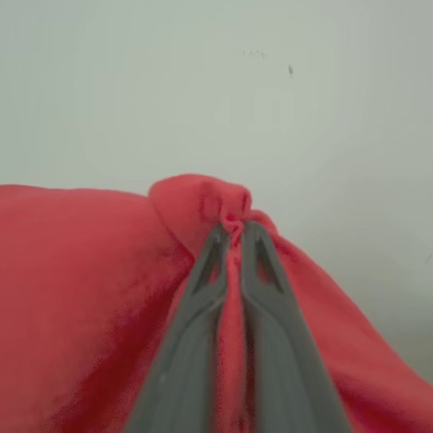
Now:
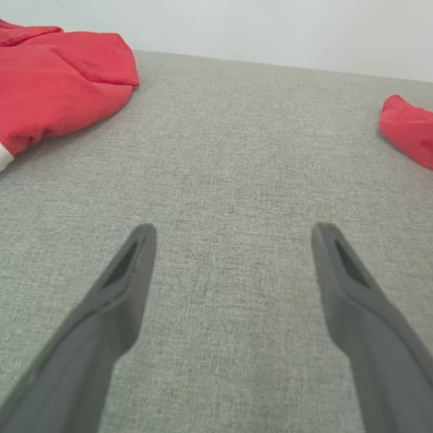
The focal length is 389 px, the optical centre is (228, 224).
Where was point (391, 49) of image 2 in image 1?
[381, 292]
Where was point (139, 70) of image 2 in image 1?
out of view
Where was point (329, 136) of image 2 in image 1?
out of view
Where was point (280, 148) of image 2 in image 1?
out of view
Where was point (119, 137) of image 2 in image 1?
out of view
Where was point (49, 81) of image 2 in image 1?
out of view
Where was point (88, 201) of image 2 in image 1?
out of view
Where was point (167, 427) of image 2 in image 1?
out of view
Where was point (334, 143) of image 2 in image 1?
out of view
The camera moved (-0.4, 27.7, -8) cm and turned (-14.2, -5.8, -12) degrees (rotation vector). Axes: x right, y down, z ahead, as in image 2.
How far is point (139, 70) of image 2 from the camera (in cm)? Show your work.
Match in image 1: out of view, so can't triangulate
Depth ≈ 37.5 cm
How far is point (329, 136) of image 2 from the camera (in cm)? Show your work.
Match in image 1: out of view, so can't triangulate
Depth ≈ 29.0 cm
